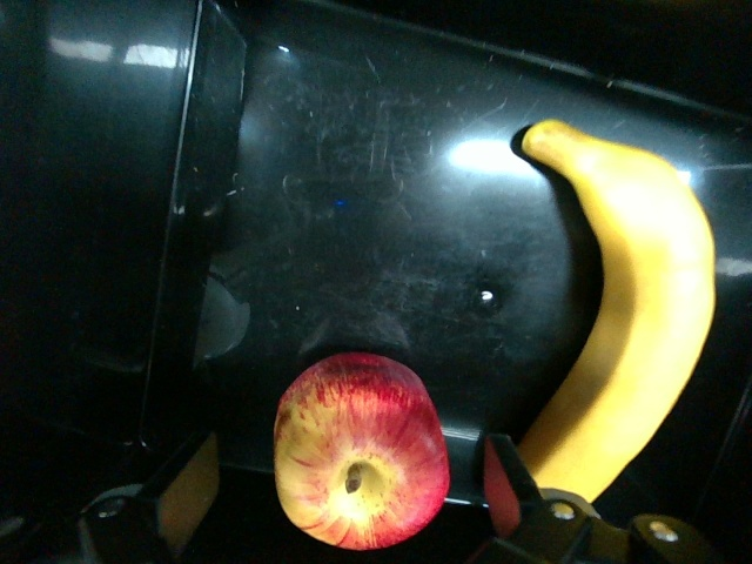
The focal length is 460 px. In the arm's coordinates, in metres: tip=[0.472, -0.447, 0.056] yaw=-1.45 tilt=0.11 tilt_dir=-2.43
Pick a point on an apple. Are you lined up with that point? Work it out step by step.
Apple: at (360, 451)
Where the gripper would land: (351, 459)
Offset right in the picture ≈ 0.003 m
Offset up in the picture ≈ 0.007 m
Picture right, in the arm's axes = (cos(yaw), sin(yaw)) = (cos(-1.45), sin(-1.45)) = (0.121, -0.993)
Picture up, in the arm's axes = (-sin(yaw), cos(yaw)) = (0.993, 0.121)
Move = offset right × picture right + offset up × picture up = 0.003 × (0.121, -0.993) + 0.007 × (0.993, 0.121) = (0.007, -0.002) m
New position = tip + move = (0.472, -0.447) + (0.007, -0.002) = (0.479, -0.449) m
Distance to move = √(0.007² + (-0.002)²) = 0.007 m
Lined up (within 0.02 m)? 0.007 < 0.02, so yes
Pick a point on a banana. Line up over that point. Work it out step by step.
Banana: at (635, 316)
Where the gripper would land: (351, 459)
Offset right in the picture ≈ 0.117 m
Offset up in the picture ≈ 0.044 m
Picture right, in the arm's axes = (cos(yaw), sin(yaw)) = (cos(-1.45), sin(-1.45)) = (0.121, -0.993)
Picture up, in the arm's axes = (-sin(yaw), cos(yaw)) = (0.993, 0.121)
Move = offset right × picture right + offset up × picture up = 0.117 × (0.121, -0.993) + 0.044 × (0.993, 0.121) = (0.058, -0.111) m
New position = tip + move = (0.472, -0.447) + (0.058, -0.111) = (0.530, -0.558) m
Distance to move = √(0.058² + (-0.111)²) = 0.125 m
Lined up before moving (within 0.02 m)? 0.125 ≥ 0.02, so no
